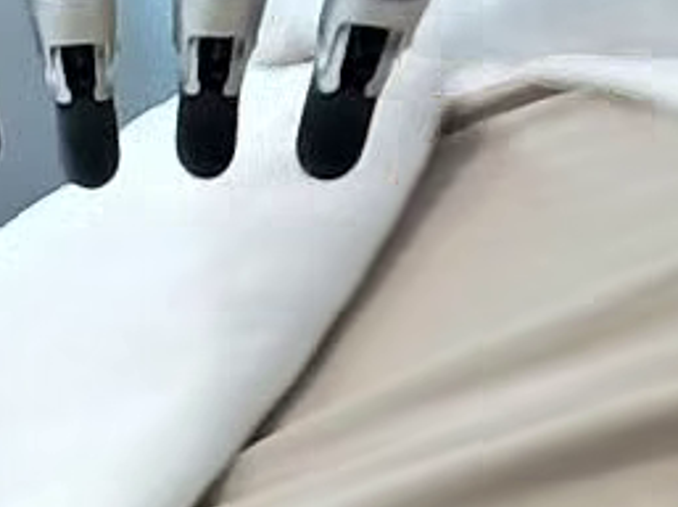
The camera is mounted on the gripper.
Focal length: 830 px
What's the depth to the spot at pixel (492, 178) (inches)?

20.7 in

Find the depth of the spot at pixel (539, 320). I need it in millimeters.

400 mm

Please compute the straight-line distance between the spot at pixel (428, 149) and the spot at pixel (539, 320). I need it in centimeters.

20.0 cm

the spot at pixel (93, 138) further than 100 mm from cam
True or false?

true

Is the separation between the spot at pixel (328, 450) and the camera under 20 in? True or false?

true

